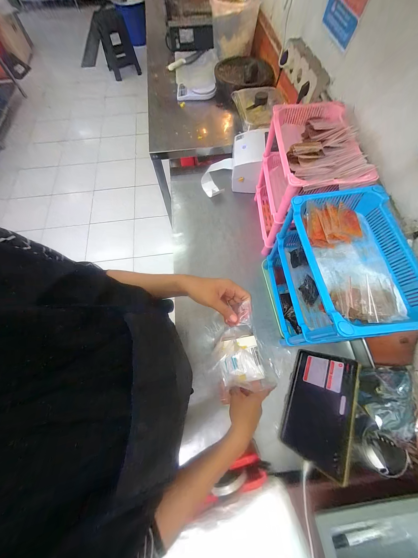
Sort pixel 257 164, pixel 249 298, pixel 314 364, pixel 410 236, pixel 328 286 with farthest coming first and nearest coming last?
pixel 257 164
pixel 314 364
pixel 410 236
pixel 328 286
pixel 249 298

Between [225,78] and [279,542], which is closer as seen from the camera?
[279,542]

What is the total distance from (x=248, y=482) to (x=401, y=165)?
2.639 ft

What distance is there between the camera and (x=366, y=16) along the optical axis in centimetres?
52.6

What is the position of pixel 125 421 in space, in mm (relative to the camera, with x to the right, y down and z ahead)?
(-120, 205, 278)

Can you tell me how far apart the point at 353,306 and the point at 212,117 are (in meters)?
1.193

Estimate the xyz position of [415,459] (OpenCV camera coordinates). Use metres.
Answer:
(0.514, 0.449, 0.480)

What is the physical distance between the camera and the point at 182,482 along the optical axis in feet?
1.084

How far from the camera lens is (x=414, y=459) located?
481mm

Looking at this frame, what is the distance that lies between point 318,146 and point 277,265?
1.125 feet

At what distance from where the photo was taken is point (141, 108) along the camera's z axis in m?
0.771

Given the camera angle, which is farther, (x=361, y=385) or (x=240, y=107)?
(x=240, y=107)

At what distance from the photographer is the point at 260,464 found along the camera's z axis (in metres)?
0.433

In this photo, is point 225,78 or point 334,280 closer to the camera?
point 334,280

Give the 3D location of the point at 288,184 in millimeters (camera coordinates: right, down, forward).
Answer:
(189, -224, 457)

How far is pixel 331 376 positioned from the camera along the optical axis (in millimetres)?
513

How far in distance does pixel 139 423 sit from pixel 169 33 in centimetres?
199.0

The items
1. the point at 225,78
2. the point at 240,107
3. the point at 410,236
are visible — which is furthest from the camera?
the point at 225,78

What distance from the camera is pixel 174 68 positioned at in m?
1.088

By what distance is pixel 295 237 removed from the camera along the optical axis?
576 mm

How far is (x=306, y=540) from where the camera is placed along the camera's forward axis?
421 mm

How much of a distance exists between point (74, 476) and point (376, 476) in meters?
0.675

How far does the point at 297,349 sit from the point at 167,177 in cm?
92.2
